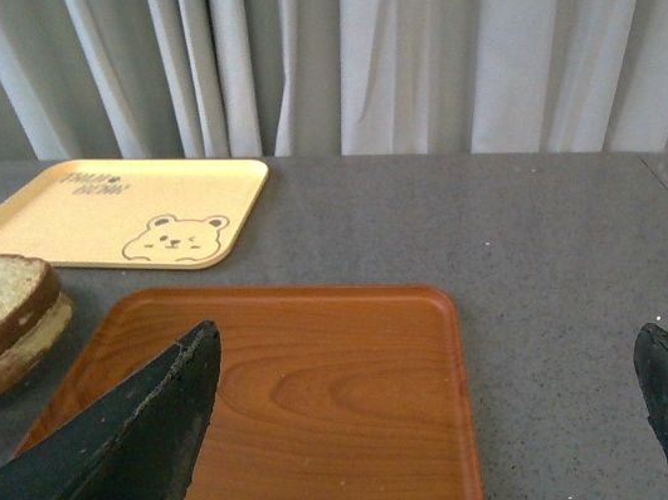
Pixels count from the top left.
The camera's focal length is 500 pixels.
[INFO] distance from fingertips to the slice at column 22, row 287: 38.9cm.
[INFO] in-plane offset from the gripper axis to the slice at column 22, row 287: Left by 28.1cm and down by 15.6cm.
